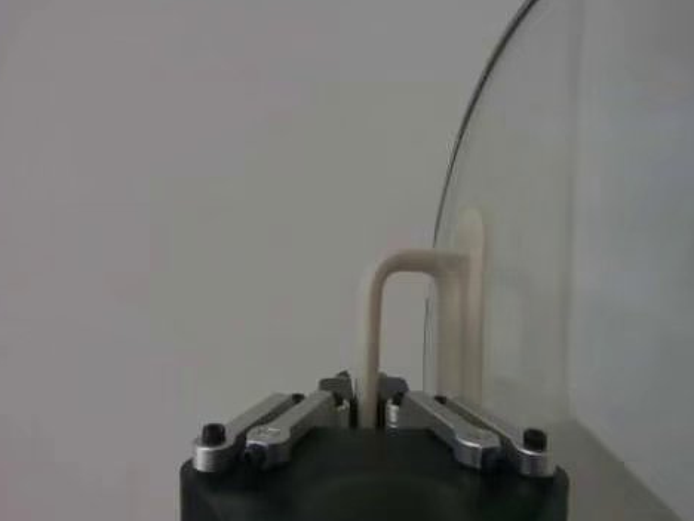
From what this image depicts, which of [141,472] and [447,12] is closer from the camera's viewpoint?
[447,12]

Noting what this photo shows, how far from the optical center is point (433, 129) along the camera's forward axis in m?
0.554

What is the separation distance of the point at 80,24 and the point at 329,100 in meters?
0.313

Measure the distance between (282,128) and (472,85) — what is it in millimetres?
220

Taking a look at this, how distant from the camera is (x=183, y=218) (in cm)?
58.8

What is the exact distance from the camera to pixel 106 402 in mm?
625

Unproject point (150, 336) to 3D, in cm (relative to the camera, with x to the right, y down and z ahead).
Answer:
(-24.7, 9.5, 60.9)

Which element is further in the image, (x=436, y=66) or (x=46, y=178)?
(x=46, y=178)

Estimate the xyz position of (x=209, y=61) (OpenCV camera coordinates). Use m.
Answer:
(-0.160, -0.231, 0.563)

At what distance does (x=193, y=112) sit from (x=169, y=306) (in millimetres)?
237

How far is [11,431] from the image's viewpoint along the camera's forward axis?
0.644 m

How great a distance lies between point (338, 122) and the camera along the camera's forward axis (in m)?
0.560

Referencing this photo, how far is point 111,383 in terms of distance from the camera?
62.1 centimetres

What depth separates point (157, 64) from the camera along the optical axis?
56.8 cm

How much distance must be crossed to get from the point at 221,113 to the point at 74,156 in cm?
19.3

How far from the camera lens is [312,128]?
563mm

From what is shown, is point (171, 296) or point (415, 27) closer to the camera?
point (415, 27)

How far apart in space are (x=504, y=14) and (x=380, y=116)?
173mm

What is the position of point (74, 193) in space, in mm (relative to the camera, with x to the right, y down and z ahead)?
(-337, -83, 596)

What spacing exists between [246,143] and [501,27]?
314mm

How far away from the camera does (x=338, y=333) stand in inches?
23.18
